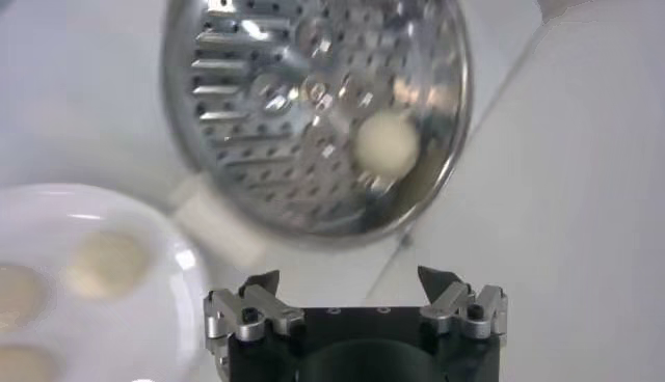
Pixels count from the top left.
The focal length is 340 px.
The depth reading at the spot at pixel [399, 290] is 54.9 centimeters.
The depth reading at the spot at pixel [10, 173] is 36.7 centimeters.
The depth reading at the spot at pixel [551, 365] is 34.8 centimeters.
